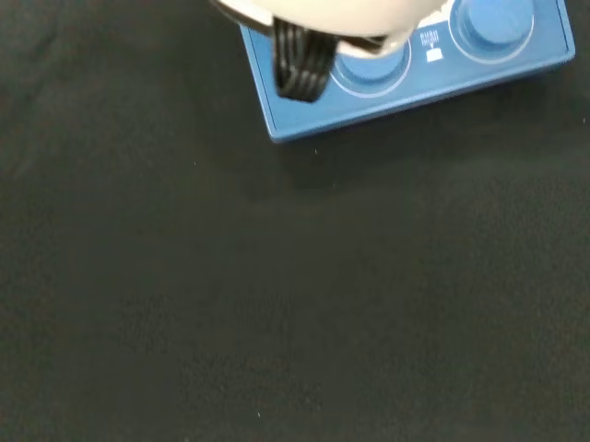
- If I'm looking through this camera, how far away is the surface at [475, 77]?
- ~279 mm
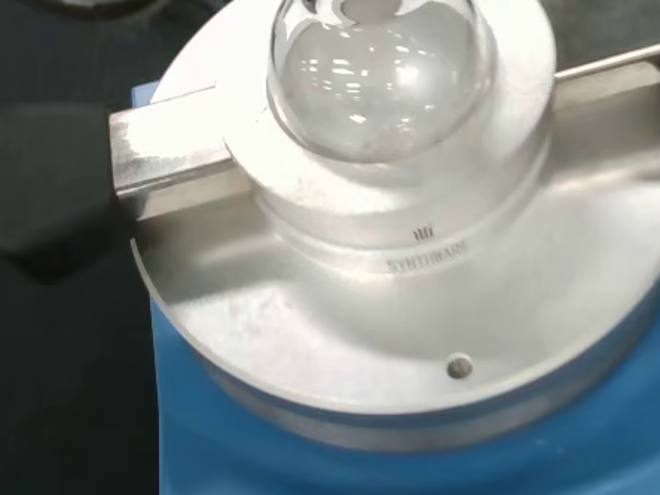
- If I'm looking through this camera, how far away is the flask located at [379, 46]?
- ~179 mm
